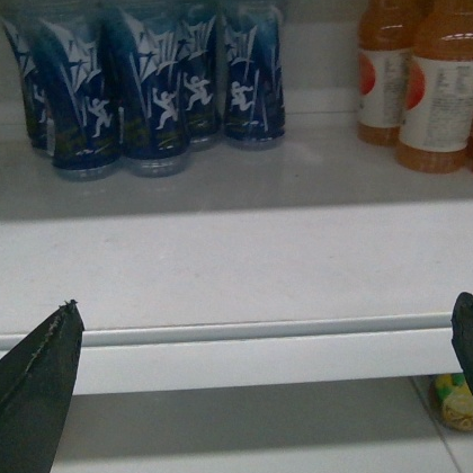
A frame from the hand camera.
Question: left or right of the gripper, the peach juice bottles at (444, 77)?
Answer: right

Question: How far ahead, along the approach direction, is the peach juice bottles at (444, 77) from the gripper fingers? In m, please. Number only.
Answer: 0.320

